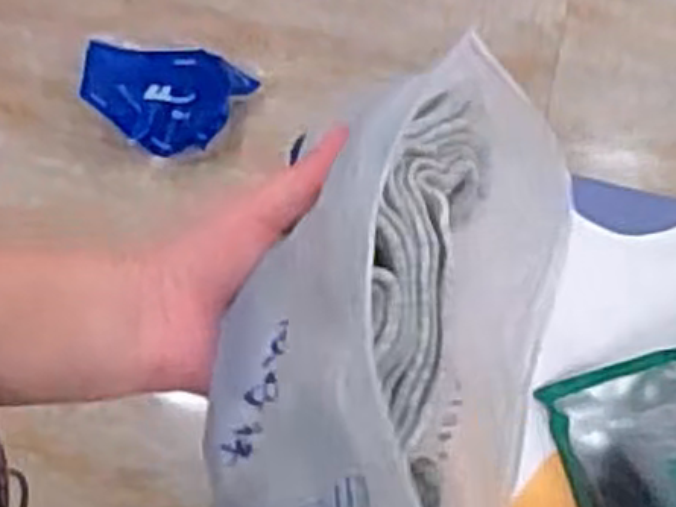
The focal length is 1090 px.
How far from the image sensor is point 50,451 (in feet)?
4.332

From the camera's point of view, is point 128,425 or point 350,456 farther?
point 128,425

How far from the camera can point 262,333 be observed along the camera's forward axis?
39.9 cm

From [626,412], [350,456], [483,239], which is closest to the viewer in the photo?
[350,456]

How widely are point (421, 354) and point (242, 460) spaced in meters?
0.071

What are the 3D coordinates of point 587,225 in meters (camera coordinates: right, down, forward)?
(0.169, -0.019, 0.731)

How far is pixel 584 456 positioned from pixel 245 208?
13.84 inches

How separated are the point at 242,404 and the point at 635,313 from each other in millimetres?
416

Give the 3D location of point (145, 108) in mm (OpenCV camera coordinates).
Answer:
(-257, -192, 1503)

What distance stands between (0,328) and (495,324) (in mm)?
171

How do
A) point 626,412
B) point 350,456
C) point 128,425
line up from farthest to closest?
point 128,425 > point 626,412 > point 350,456

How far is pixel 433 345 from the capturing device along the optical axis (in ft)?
1.209

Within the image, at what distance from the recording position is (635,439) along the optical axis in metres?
0.665

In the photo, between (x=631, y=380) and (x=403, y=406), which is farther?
(x=631, y=380)

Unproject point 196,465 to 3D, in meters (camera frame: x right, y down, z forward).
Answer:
(-0.172, 0.259, 1.322)

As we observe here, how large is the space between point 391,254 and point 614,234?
41.6cm

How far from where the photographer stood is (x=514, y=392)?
35.9 centimetres

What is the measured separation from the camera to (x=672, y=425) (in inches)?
26.11

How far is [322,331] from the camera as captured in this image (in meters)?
0.364

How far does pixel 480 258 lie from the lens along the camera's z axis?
39.5 cm

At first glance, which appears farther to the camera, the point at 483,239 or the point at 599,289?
the point at 599,289

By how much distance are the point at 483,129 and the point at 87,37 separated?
119.7 centimetres

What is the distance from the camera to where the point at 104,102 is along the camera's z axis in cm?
151.2
